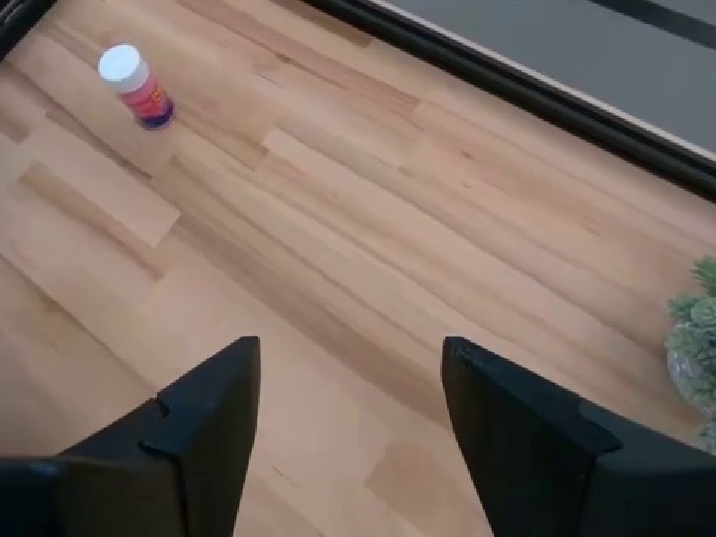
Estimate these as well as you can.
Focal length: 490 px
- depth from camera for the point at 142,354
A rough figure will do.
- 40cm
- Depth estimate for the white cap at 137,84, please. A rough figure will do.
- 41cm
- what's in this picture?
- a wooden surface seen from above with a small pink and purple bottle with a white lid, a potted green plant at the right edge, and two dark gripper fingers at the bottom.
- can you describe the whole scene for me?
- two dark gripper fingers reach in from the bottom over a light wooden surface, with nothing held between them. a small pink and purple bottle with a white lid is at the upper left, and a green plant in a pot is partly cut off at the right. a black-edged grey area runs across the upper right corner.
